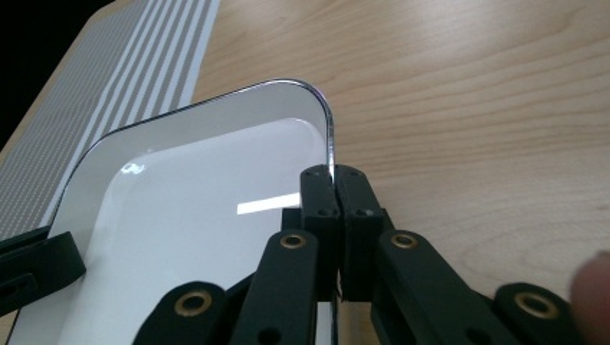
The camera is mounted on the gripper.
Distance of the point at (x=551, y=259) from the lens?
The range from the camera to the point at (x=551, y=259) is 4.6 in.
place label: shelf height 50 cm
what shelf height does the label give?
the label gives a shelf height of 50 cm.
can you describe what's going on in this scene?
a black gripper is holding the rim of a white tray with a dark, shiny edge. the tray is on a light wooden table, partly over a grey and white striped mat. another black gripper-like part is at the left edge of the tray, and a bit of what looks like a fingertip shows at the right.
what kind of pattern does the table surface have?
light wood grain
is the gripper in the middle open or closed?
closed on the rim
